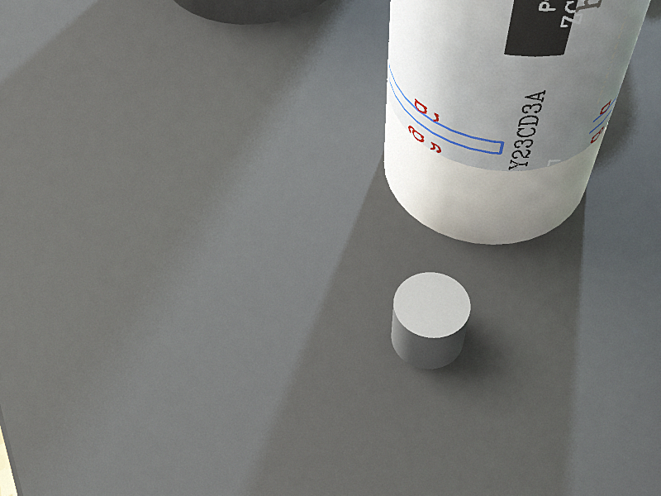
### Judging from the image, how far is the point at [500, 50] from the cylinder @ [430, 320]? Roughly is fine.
~8 cm

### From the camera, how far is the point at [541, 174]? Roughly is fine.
Maybe 28 cm.

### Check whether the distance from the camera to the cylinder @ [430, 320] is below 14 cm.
No.

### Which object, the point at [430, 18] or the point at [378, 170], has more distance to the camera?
The point at [378, 170] is farther.

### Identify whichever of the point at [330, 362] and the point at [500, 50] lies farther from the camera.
It would be the point at [330, 362].

